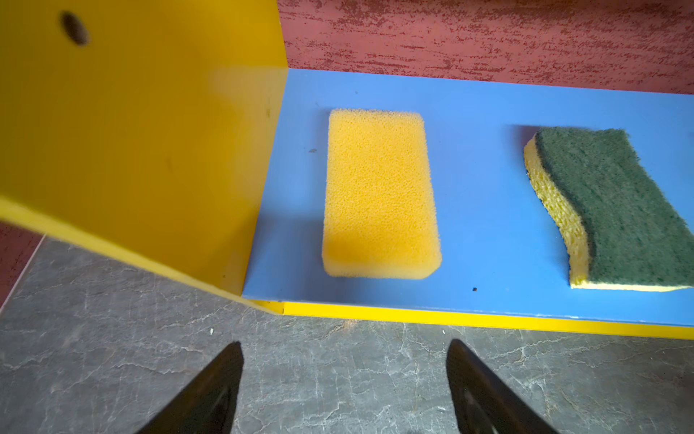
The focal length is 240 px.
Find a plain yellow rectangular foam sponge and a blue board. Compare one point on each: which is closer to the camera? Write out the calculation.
Plain yellow rectangular foam sponge: at (379, 225), depth ≈ 14.5 cm
Blue board: at (502, 245), depth ≈ 17.2 cm
Comparison: 14.5 < 17.2
Answer: plain yellow rectangular foam sponge
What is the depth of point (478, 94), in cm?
23.0
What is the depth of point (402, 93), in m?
0.228
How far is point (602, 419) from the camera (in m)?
0.252
